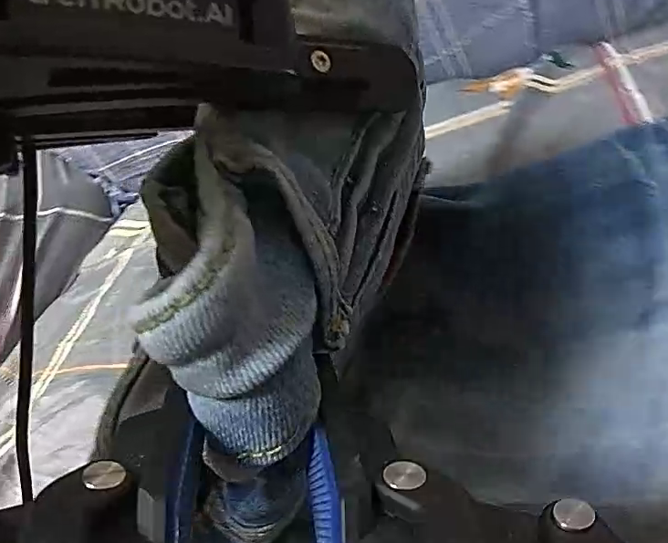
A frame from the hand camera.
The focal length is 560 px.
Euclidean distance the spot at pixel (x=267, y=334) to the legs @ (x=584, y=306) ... 15 centimeters
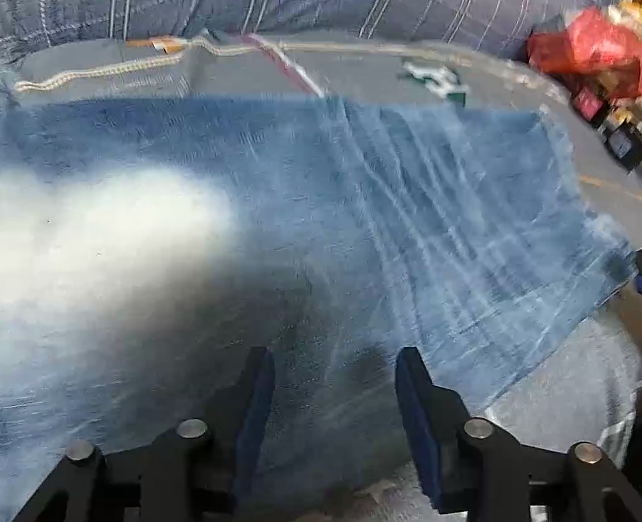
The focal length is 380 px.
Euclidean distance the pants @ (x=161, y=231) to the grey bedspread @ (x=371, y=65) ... 25 centimeters
